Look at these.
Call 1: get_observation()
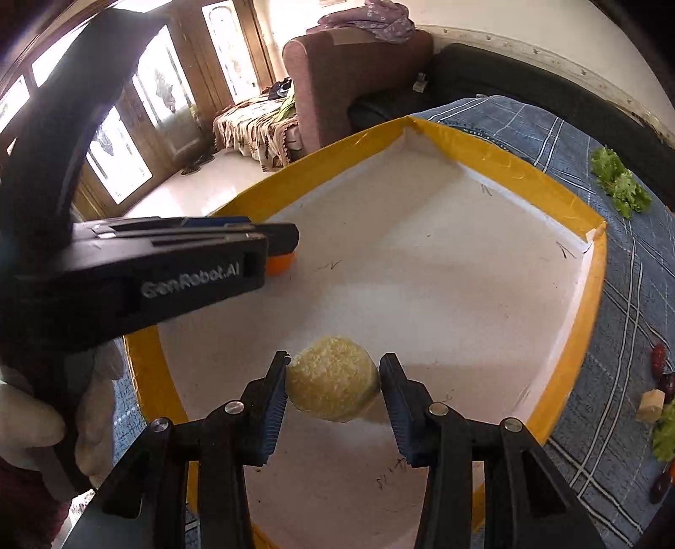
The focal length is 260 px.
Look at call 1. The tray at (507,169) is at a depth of 0.175 m.
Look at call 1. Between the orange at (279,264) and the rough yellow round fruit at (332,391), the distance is 0.104 m.
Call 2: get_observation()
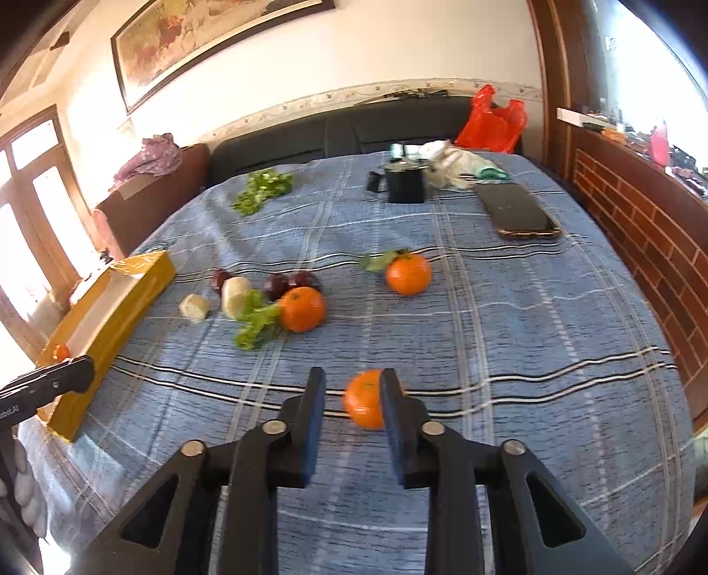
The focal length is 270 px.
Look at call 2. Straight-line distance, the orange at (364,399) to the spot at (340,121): 1.524 m.
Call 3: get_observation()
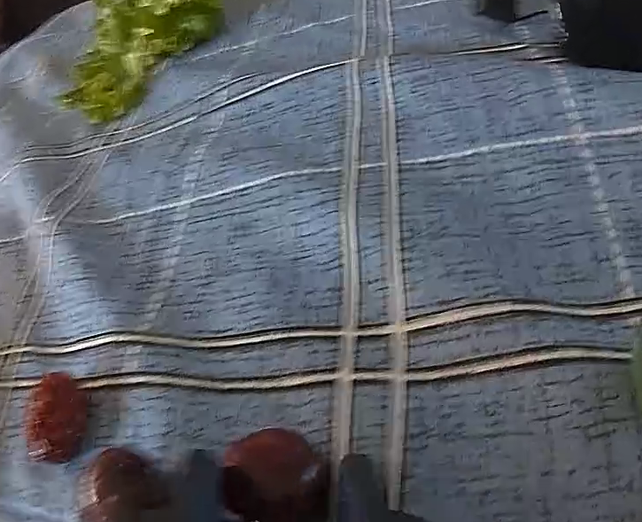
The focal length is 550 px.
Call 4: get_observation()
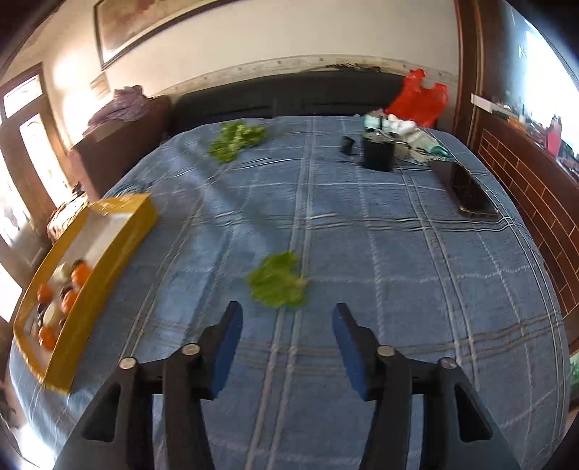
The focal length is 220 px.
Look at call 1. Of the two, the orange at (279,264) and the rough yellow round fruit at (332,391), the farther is the orange.
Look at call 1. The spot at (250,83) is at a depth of 2.186 m.
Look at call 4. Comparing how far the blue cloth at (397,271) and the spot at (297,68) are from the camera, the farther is the spot at (297,68).
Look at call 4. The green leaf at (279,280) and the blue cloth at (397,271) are 0.117 m apart.
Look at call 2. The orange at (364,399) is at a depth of 0.143 m.
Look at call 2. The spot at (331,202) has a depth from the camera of 0.397 m.
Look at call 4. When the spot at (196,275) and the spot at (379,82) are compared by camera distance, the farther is the spot at (379,82).
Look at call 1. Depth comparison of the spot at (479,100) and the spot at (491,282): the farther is the spot at (479,100).
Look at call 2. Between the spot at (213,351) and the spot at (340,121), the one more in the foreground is the spot at (213,351).
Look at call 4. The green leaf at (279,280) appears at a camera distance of 0.203 m.
